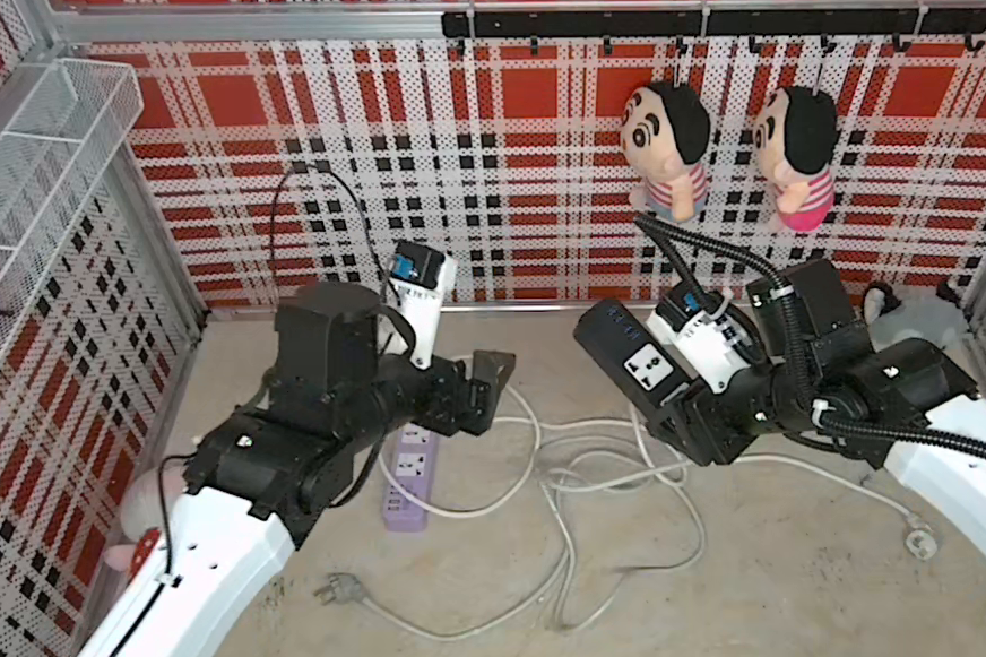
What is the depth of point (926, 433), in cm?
51.4
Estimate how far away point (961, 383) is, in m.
0.540
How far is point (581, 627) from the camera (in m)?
0.854
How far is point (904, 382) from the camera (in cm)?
54.1
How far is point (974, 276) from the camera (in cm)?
123.6
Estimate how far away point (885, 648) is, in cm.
91.7
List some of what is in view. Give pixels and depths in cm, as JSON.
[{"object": "blue shorts hanging doll", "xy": [665, 130], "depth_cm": 92.6}, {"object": "white wire shelf basket", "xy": [77, 120], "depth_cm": 90.2}, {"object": "pink skirt hanging doll", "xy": [796, 138], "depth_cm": 94.2}]
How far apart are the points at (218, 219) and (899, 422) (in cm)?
96.4
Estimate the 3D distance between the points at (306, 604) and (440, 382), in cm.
43.5
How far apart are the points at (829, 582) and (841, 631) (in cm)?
5.9
